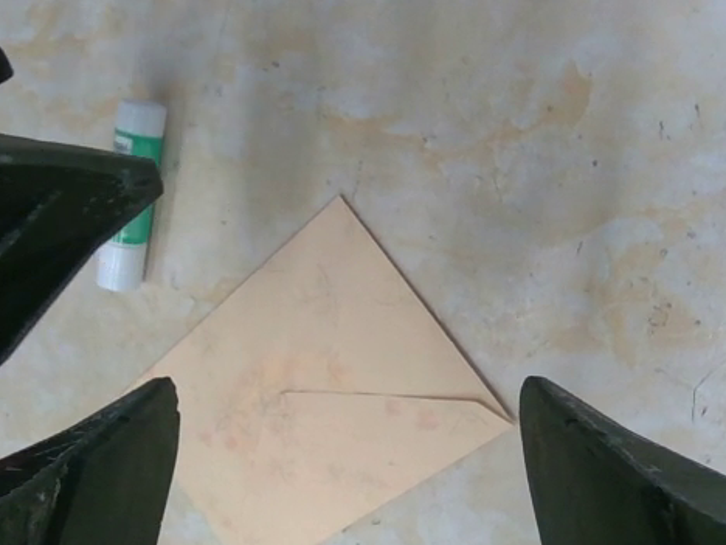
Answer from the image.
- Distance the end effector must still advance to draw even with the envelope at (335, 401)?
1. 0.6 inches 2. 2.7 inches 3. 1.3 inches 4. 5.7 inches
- 2
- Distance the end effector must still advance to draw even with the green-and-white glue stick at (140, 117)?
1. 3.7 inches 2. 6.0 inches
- 2
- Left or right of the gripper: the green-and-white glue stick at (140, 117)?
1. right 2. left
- 2
